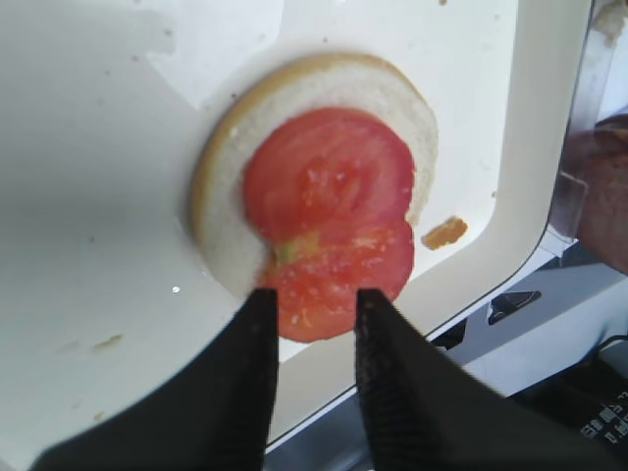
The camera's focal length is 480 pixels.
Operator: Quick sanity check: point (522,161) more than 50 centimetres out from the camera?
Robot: No.
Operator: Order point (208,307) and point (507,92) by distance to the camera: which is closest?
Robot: Point (208,307).
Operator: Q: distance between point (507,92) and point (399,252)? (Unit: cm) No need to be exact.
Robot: 9 centimetres.
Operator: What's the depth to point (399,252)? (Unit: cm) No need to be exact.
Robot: 17 centimetres.
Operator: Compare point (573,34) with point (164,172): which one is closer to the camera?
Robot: Point (164,172).
